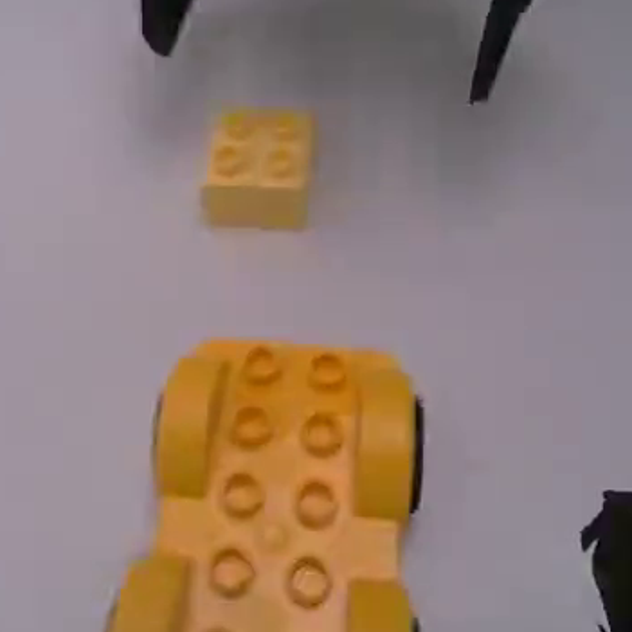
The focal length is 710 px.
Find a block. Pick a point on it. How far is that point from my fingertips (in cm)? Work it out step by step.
Where the fingertips would meet: pixel (254, 533), depth ≈ 9.5 cm
Block: pixel (258, 180), depth ≈ 21.3 cm
Ahead = object depth − fingertip depth = 21.3 − 9.5 = 11.8 cm
Right of the fingertips ≈ 0.2 cm
Down from the fingertips ≈ -6.4 cm
Straight-line distance = √(ahead² + right² + down²) = √(11.8² + 0.2² + (-6.4)²) = 13.4 cm
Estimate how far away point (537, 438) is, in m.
0.18
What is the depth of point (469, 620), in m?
0.15
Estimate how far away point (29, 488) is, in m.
0.18
